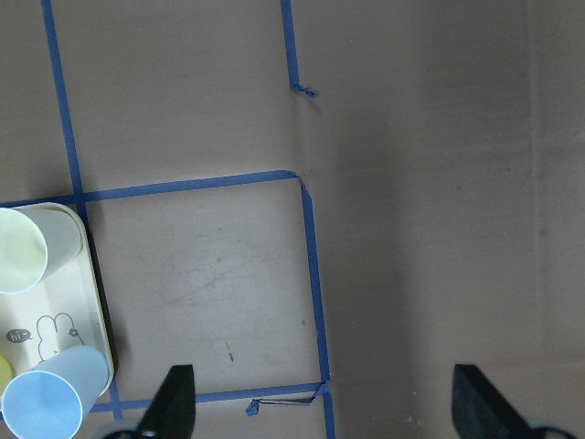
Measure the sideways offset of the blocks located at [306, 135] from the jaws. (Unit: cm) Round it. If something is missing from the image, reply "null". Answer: null
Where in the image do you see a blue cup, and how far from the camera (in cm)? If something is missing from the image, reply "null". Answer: [50, 402], 44 cm
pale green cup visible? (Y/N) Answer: Y
